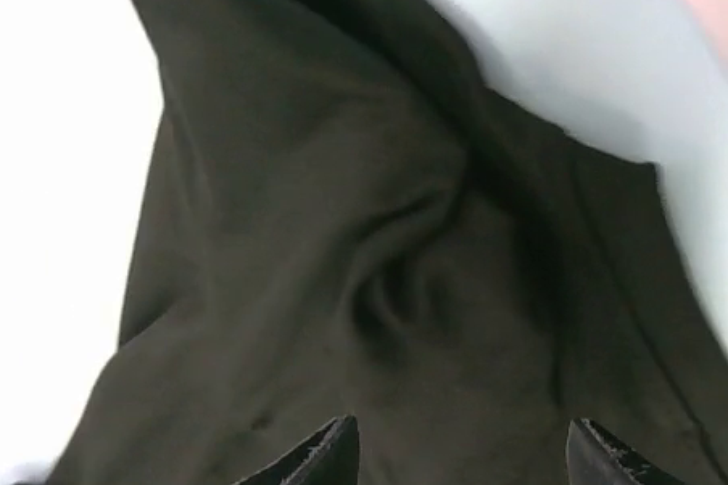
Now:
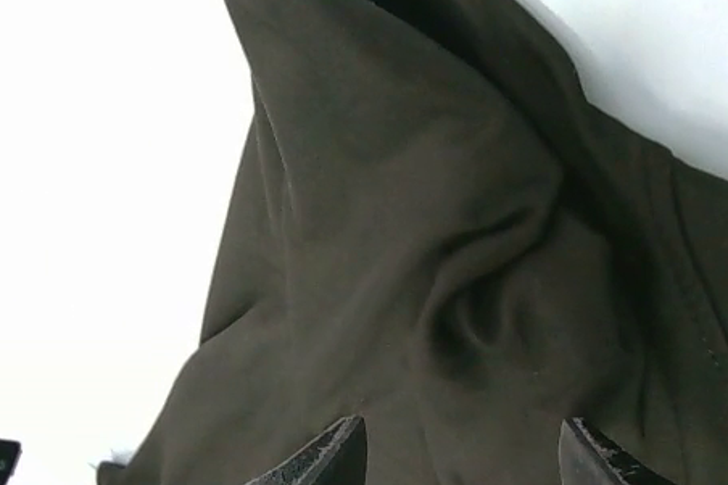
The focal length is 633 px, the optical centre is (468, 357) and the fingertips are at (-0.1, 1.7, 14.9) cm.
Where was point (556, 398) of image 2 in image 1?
[473, 374]
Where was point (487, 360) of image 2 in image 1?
[407, 341]
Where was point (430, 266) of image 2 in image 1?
[346, 251]
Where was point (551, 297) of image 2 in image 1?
[465, 275]
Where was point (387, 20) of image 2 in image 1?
[290, 5]
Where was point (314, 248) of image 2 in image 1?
[231, 240]
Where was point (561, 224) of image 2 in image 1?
[469, 204]
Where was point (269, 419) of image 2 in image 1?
[194, 421]
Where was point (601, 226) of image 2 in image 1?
[507, 205]
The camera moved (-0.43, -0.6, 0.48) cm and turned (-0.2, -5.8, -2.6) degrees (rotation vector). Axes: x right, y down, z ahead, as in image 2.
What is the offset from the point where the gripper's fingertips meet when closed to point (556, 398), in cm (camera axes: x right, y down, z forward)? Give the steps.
In image 1: (473, 374)
Lens distortion: small
Without the rotation = (473, 374) rotated by (0.2, 5.8, 2.6) degrees = (537, 374)
Disparity in y = 374 - 398 = -24 px
Pixels from centre = 374 - 357 = 17 px
Depth = (focal length · move down - pixels from centre · move ahead) / disparity = (633 · (-0.6) - 17 · 0.48) / (-24) = (-379.8 - 8.16) / (-24) = -387.96 / (-24) = 16.2 cm
Right of the camera = (x - centre x) · depth / focal length = (556 - 468) · 16.2 / 633 = 2.3 cm
Down from the camera = (y - centre y) · depth / focal length = (398 - 357) · 16.2 / 633 = 1.0 cm
Offset = (right, down, depth) - fingertips = (2.3, 1.0, 16.2) - (-0.1, 1.7, 14.9) = (2.4, -0.7, 1.3) cm
Between the fingers? maybe
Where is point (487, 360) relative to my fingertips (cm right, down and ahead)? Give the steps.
In image 1: (407, 341)
Lens distortion: small
Without the rotation = (407, 341) rotated by (0.2, 5.8, 2.6) degrees = (472, 338)
Disparity in y = 338 - 360 = -22 px
Pixels from centre = 338 - 357 = -19 px
Depth = (focal length · move down - pixels from centre · move ahead) / disparity = (633 · (-0.6) - (-19) · 0.48) / (-22) = (-379.8 - (-9.12)) / (-22) = -370.68 / (-22) = 16.8 cm
Right of the camera = (x - centre x) · depth / focal length = (487 - 468) · 16.8 / 633 = 0.5 cm
Down from the camera = (y - centre y) · depth / focal length = (360 - 357) · 16.8 / 633 = 0.1 cm
Offset = (right, down, depth) - fingertips = (0.5, 0.1, 16.8) - (-0.1, 1.7, 14.9) = (0.6, -1.6, 1.9) cm
Between the fingers? no
